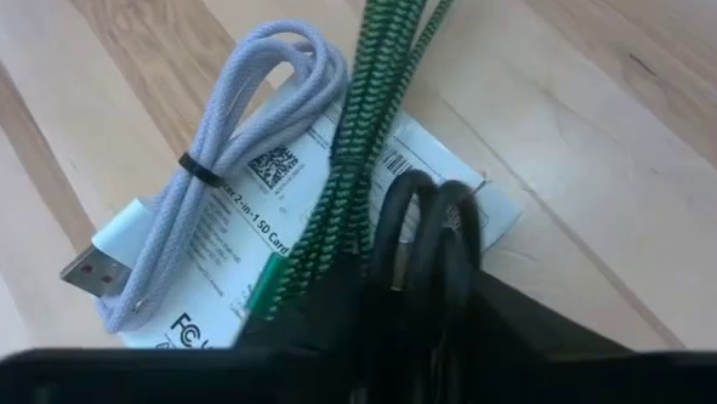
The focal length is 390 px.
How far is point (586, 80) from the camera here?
123 mm

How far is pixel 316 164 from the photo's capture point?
119 mm

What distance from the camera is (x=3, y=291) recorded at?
15.3 cm

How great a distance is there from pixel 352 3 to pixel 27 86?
146 millimetres

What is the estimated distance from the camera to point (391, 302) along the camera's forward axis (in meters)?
0.089

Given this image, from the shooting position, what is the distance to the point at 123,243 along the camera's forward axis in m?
0.116

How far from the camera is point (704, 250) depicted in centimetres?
10.8

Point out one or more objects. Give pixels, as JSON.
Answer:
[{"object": "grey USB cable", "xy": [181, 214]}]

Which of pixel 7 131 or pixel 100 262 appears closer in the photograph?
pixel 100 262

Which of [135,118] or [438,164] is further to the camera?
[135,118]

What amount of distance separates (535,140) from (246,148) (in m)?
0.090

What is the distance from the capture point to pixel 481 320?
0.078m

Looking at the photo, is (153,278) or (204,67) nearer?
(153,278)

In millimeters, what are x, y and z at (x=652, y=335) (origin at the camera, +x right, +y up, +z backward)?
(81, -37, -106)

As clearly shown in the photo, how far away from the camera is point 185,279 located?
0.396ft

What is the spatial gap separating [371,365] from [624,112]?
0.106 meters

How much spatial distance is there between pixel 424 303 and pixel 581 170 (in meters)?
0.071

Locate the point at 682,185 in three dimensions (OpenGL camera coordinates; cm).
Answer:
(9.4, 0.5, -11.2)
